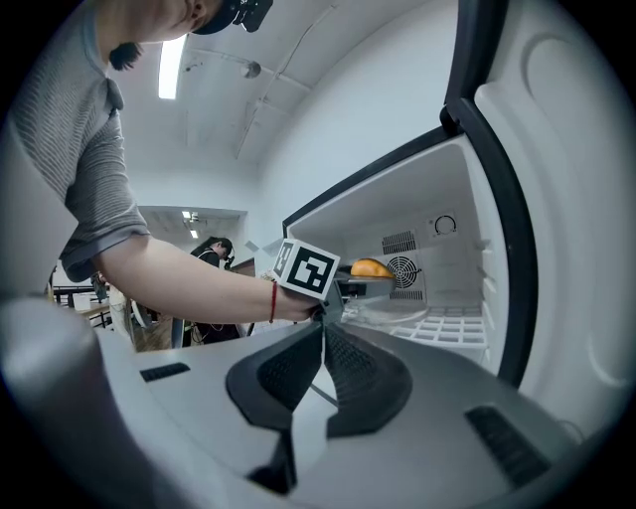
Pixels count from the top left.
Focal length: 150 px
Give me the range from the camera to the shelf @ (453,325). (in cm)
18.4

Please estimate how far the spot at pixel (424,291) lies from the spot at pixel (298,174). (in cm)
152.7

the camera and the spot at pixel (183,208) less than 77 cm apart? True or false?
False

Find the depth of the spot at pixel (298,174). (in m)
1.455

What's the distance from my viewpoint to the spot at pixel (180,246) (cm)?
448.1

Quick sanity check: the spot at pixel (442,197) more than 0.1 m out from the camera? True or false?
True

